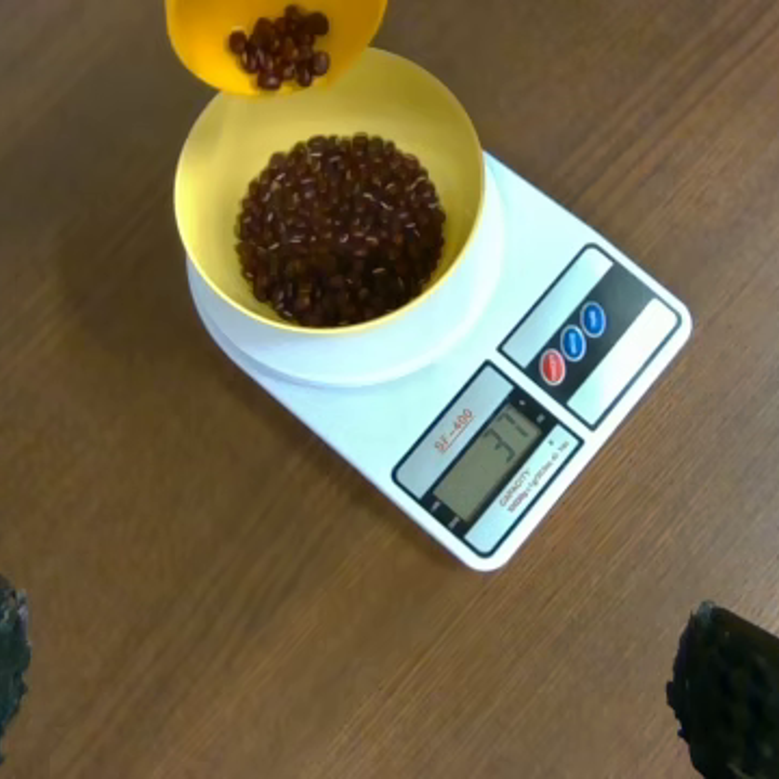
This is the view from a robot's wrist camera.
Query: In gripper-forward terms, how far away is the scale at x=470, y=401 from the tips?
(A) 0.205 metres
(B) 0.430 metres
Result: A
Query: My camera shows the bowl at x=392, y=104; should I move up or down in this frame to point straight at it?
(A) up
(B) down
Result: A
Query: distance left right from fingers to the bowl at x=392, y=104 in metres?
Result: right: 0.013 metres
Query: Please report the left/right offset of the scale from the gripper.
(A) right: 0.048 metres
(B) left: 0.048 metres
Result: A
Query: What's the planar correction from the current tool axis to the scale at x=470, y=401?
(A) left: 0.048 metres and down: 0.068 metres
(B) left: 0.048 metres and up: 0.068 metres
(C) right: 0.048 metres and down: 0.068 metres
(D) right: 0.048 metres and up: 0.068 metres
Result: C
